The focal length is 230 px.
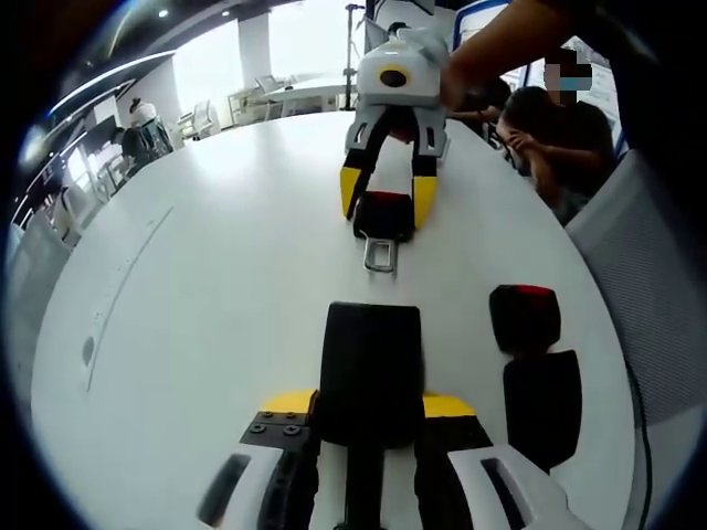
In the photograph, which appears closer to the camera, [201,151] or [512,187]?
[512,187]

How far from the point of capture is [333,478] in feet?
0.304

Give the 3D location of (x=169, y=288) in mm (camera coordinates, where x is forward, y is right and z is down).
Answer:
(166, -187, 6)

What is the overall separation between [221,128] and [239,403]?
4.477 meters

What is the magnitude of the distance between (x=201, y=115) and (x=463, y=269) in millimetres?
4062

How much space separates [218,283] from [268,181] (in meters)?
0.163

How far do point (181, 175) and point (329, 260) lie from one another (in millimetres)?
432

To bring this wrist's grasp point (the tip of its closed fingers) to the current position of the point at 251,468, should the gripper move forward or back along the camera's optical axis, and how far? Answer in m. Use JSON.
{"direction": "back", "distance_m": 0.070}

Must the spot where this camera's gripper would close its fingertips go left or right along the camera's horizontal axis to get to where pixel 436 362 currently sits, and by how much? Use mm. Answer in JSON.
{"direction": "right", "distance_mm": 41}

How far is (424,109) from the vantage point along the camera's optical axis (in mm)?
180

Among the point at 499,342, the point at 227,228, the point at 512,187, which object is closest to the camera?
the point at 499,342

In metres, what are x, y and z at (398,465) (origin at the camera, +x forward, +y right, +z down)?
(0.098, 0.018, 0.099)

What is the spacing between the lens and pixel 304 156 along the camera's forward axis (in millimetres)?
311

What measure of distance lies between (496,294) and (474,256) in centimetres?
5.0

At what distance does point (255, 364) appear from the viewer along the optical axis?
132mm

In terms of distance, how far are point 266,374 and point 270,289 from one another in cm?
6.5

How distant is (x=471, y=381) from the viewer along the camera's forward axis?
125 millimetres

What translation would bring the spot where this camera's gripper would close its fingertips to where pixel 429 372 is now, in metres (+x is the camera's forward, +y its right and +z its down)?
(0.015, 0.035, -0.004)

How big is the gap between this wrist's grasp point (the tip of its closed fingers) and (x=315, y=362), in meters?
0.040

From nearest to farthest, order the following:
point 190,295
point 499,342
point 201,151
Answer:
point 499,342 → point 190,295 → point 201,151

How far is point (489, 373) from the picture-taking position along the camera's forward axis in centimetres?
12.7

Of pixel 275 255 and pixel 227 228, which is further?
pixel 227 228

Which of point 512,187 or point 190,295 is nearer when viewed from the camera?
point 190,295

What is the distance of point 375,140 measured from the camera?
204 mm

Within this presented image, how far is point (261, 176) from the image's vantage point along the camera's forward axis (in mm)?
277

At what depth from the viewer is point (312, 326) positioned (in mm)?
149

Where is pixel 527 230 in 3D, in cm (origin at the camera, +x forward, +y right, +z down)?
(21.5, 18.4, -6.0)
